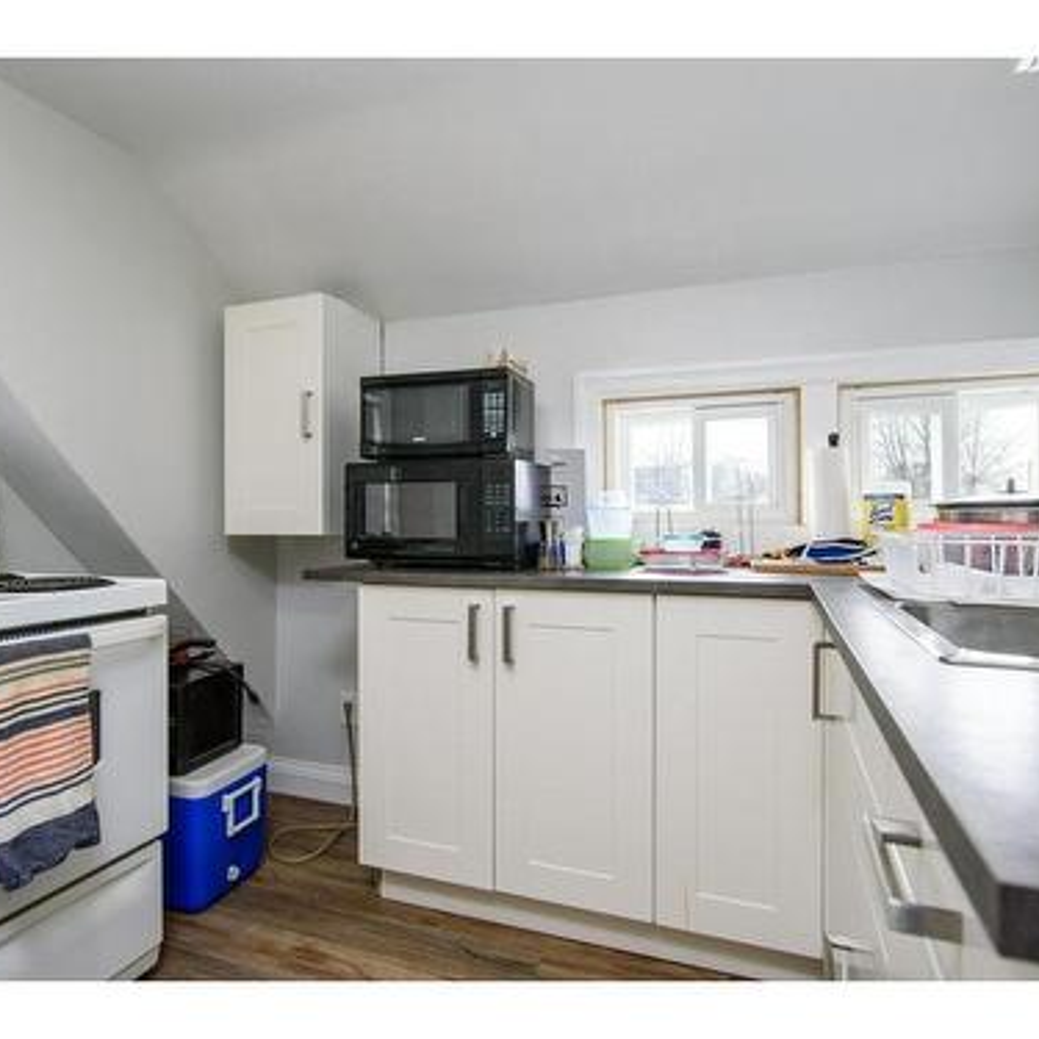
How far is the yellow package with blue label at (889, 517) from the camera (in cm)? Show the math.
Opposite edges: (863, 514), (910, 514)
Real size ≈ 14.2 cm
Apparent size = 910 − 863 = 47 px
Focal length ≈ 690 px
Distance = focal length × real size ÷ apparent size = 690 × 14.2 ÷ 47 = 208.5 cm
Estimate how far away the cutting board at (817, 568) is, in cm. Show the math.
Opposite edges: (750, 564), (870, 570)
Real size ≈ 31.1 cm
Apparent size = √((870 − 750)² + (570 − 564)²) = 120 px
Distance = focal length × real size ÷ apparent size = 690 × 31.1 ÷ 120 = 178.8 cm
